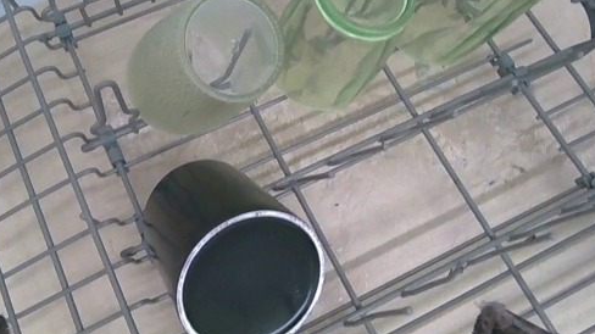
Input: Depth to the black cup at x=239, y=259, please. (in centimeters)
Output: 23.4 cm
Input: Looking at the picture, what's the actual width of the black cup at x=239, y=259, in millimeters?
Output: 70 mm
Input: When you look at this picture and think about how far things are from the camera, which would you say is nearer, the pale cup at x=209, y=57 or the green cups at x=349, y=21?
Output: the pale cup
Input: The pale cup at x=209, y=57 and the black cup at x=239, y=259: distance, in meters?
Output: 0.101 m
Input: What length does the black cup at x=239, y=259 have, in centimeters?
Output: 12.2 cm
